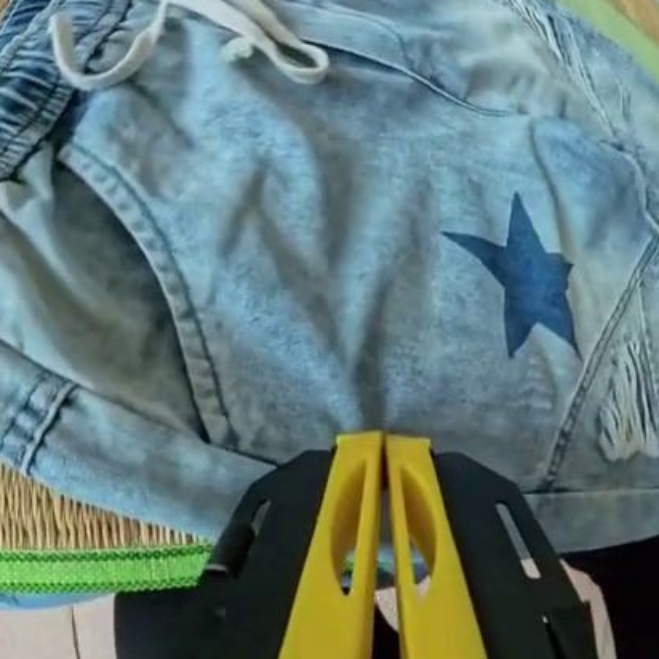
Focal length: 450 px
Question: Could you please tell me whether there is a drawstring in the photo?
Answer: Yes, there is a white drawstring at the top.

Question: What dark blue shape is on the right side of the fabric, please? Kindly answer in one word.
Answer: Star

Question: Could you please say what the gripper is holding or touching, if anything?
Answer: The blue denim garment

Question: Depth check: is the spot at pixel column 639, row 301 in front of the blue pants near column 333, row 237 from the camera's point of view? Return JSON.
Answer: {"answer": false}

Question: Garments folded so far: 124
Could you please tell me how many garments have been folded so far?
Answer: 124 garments

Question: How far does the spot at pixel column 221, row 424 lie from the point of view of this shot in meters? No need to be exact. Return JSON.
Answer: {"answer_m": 0.15}

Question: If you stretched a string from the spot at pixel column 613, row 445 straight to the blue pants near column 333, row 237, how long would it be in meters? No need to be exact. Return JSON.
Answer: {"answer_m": 0.20}

